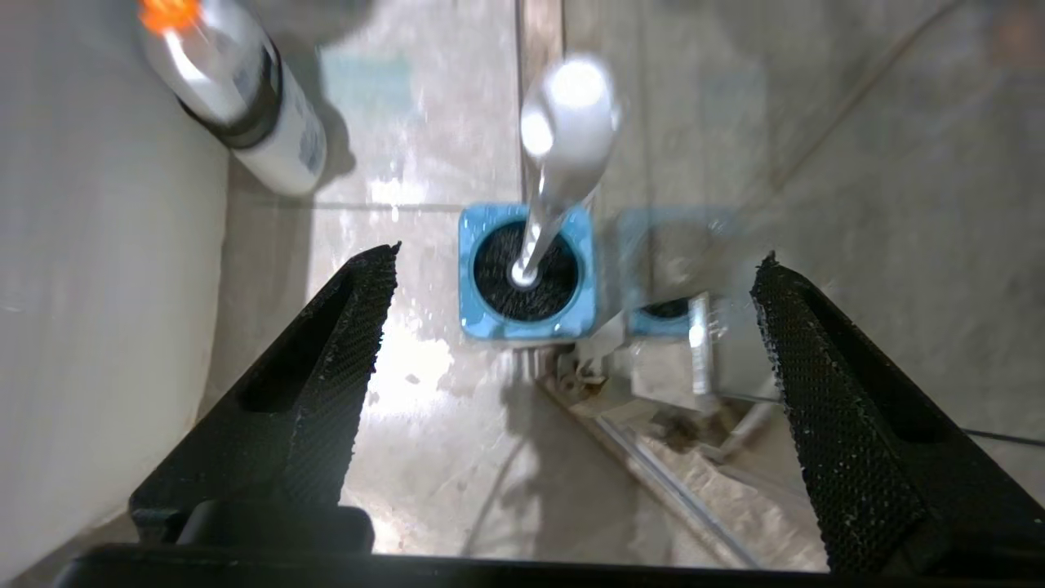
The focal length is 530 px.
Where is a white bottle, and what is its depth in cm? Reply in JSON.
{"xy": [212, 54], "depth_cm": 32.1}
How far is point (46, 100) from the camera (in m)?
0.300
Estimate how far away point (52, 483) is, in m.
0.336
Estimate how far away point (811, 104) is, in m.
0.621
